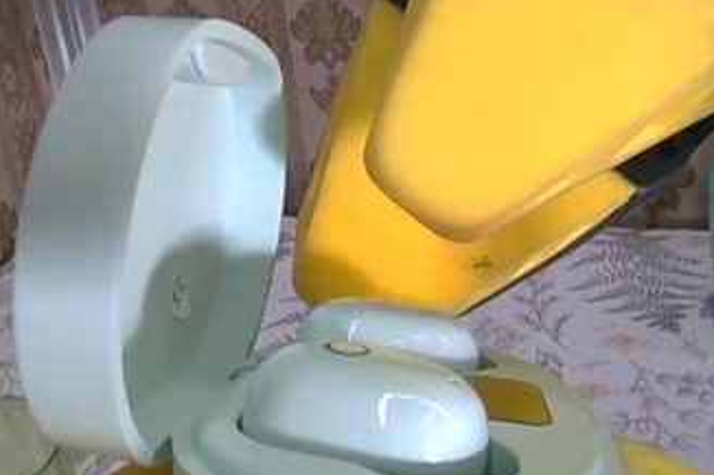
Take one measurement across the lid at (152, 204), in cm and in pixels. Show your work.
True span ~ 3.5 cm
Edges: (111, 453), (184, 17)
Span in pixels = sqrt((184 - 111)**2 + (453 - 17)**2) = 442 px
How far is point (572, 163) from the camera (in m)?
0.087
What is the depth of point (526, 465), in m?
0.067
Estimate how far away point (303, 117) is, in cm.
80.0
